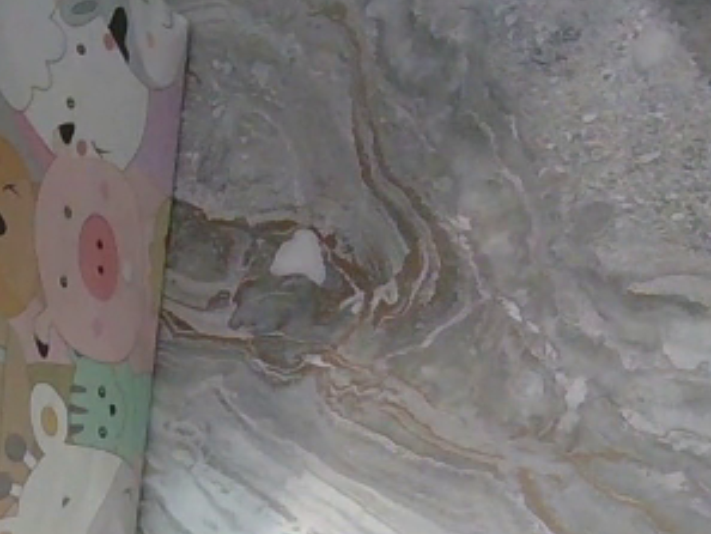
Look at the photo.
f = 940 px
Q1. Guess how far the spot at (659, 480) is from the lens. [centimeters] Answer in JSON.
A1. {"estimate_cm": 25.1}

Q2. Guess how far the spot at (101, 353) is from the lens. [centimeters] Answer in JSON.
A2. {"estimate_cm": 30.5}

Q3. Guess how far the spot at (530, 427) is from the lens. [centimeters] Answer in JSON.
A3. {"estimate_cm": 27.0}

